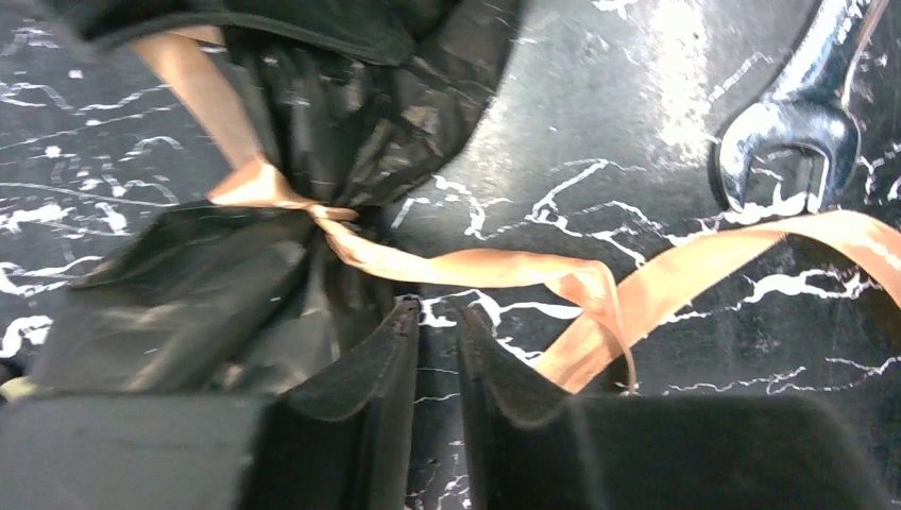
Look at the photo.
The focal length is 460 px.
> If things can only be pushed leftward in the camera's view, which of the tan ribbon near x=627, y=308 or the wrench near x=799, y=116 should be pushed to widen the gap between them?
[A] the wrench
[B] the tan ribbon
B
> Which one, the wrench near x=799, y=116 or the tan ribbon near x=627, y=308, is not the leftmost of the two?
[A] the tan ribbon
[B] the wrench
B
